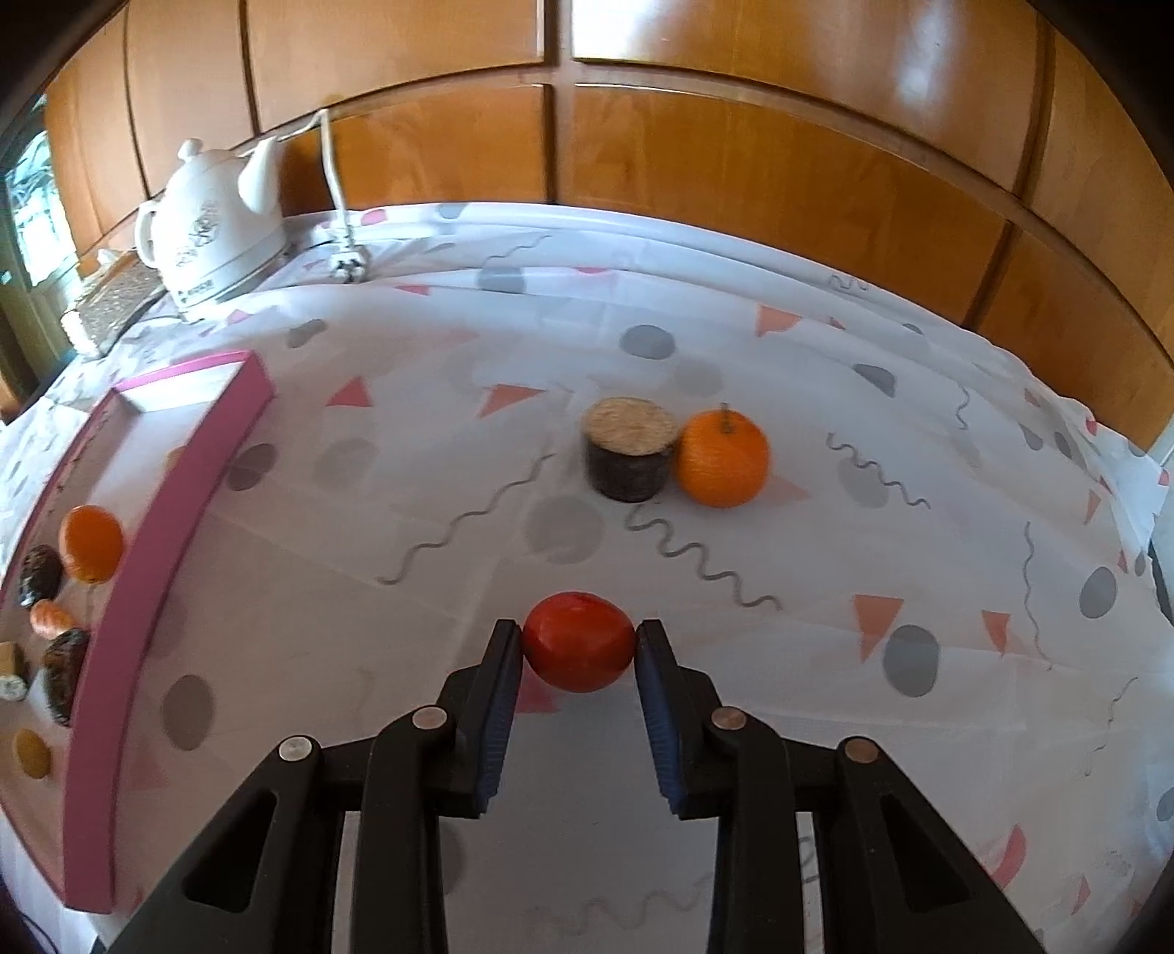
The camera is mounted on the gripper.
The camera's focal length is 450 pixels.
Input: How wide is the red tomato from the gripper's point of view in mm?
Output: 29 mm
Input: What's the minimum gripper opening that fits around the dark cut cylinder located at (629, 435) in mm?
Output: 33 mm
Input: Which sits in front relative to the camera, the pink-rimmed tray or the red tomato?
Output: The red tomato
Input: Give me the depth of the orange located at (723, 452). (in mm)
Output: 158 mm
